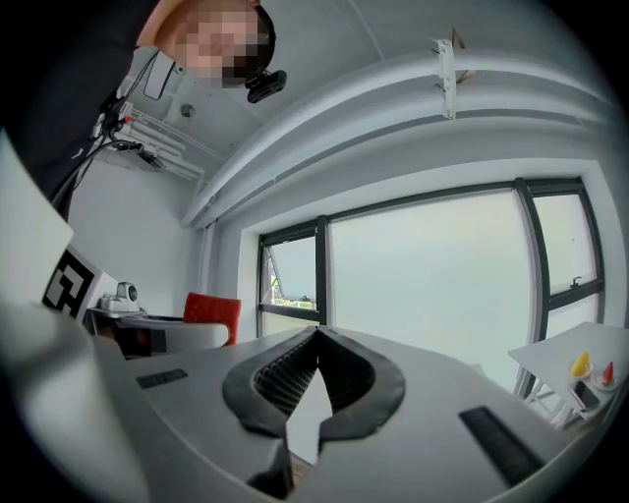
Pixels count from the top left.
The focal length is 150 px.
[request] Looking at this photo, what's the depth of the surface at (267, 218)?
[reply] 1.373 metres.
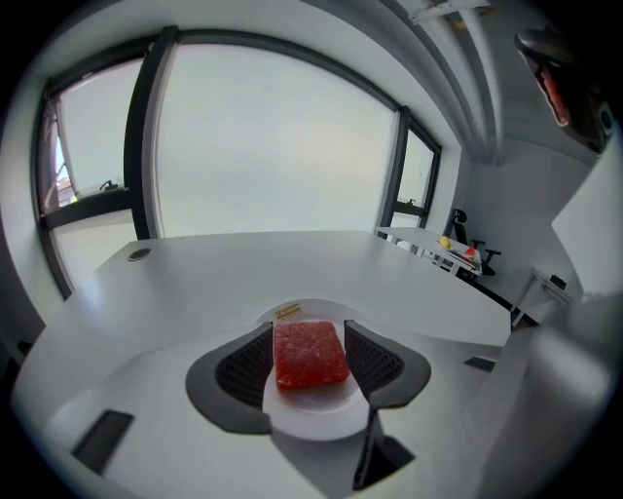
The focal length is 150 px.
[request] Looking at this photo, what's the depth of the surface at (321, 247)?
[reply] 0.437 metres.
